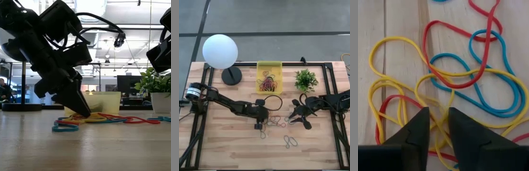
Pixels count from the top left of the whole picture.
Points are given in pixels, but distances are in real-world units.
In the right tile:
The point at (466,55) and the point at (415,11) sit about 7 cm from each other.
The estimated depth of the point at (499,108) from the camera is 12 cm.
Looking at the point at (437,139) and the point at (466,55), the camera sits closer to the point at (437,139).
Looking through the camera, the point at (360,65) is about 13 cm away.
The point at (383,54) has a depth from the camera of 14 cm.
